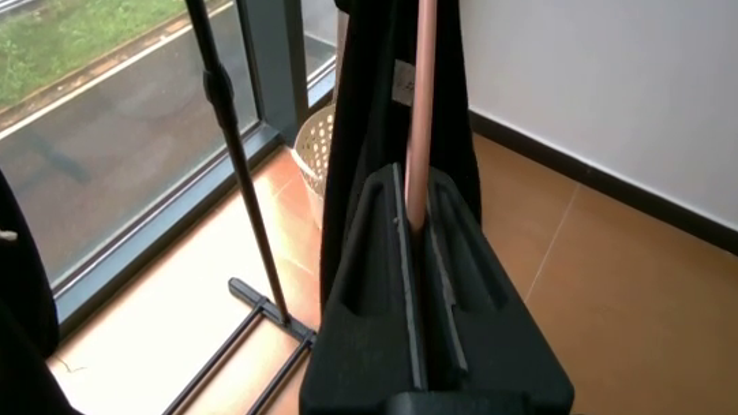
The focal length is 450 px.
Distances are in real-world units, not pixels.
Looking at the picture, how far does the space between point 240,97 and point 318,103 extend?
28.4 centimetres

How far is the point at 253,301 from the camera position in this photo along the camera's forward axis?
4.098 feet

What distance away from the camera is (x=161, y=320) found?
1.245 m

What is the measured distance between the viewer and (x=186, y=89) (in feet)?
4.300

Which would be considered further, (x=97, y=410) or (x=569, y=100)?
(x=569, y=100)

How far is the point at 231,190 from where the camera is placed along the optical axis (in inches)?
60.67

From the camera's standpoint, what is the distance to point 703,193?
1.326 meters

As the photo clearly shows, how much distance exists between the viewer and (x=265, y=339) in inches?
47.58

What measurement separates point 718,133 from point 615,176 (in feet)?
1.040

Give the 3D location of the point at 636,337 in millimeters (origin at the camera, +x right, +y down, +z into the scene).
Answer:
(730, 356, 1209)

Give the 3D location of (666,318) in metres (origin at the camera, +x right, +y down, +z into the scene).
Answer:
(0.837, 0.314, 1.244)

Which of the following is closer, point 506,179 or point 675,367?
point 675,367

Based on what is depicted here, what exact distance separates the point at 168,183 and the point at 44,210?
0.363 meters

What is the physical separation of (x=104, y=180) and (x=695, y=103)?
64.04 inches

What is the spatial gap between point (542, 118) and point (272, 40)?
91.2cm

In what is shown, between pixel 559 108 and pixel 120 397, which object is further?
pixel 559 108

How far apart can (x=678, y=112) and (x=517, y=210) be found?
53.3cm

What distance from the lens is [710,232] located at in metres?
1.372

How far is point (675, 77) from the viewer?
1170 millimetres

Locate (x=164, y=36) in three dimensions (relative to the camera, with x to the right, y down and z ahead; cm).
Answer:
(-53.4, -44.8, 115.9)

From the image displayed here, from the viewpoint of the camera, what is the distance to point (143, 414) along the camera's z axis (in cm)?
108.5
